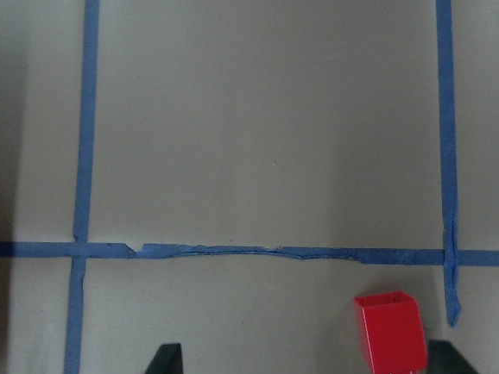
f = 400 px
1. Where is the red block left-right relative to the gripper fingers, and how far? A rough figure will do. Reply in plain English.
The side-to-side move that centers the gripper on the red block is 52 mm right.
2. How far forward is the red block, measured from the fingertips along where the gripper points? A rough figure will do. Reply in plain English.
Looking down the gripper's axis, the fingertips are behind the red block by 60 mm.
